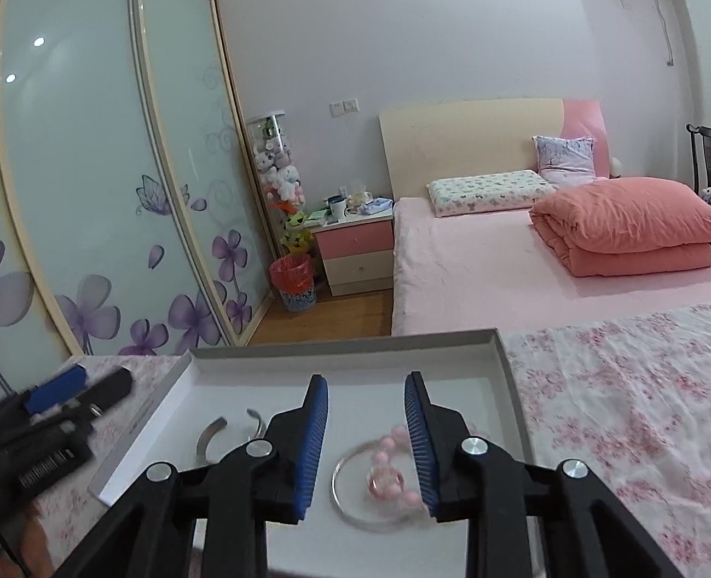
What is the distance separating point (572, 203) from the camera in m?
0.92

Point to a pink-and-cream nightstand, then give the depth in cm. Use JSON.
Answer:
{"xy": [357, 255], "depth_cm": 193.7}

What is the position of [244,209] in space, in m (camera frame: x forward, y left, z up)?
(1.990, 0.693, 0.494)

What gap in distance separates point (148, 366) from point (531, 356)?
0.47 metres

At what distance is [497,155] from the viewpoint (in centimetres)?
181.2

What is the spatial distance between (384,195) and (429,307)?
4.322 feet

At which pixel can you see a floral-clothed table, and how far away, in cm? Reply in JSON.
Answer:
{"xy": [641, 409], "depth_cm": 18.2}

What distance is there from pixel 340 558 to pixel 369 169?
210.6 cm

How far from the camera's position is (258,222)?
2.16m

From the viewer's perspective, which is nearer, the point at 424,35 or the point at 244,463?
the point at 244,463

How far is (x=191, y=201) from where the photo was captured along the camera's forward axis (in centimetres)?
146.9

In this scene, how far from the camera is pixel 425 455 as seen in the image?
0.08 meters

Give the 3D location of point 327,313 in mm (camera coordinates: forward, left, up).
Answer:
(1926, 160, -138)

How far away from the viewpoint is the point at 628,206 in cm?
79.0

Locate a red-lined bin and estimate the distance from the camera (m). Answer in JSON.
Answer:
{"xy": [292, 283], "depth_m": 1.939}

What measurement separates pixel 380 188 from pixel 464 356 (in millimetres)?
1945

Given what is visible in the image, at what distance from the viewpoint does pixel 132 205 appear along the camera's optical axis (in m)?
1.11

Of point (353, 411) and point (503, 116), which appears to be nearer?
point (353, 411)

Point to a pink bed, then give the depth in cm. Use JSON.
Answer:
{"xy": [477, 272], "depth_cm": 107.7}

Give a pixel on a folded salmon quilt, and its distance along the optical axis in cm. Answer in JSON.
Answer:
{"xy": [636, 223], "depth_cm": 75.6}

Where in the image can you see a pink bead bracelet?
(387,470)

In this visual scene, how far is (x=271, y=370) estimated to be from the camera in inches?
12.92

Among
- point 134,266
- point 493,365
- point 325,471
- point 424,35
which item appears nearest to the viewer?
point 325,471
